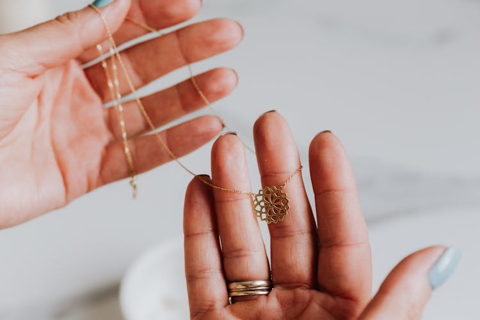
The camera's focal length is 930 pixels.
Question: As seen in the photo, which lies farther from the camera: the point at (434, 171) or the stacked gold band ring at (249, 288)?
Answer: the point at (434, 171)

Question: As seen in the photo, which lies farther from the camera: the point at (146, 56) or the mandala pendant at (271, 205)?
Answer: the point at (146, 56)

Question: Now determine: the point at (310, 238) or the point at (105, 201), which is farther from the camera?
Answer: the point at (105, 201)

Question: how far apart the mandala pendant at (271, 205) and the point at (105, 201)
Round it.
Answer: 7 in

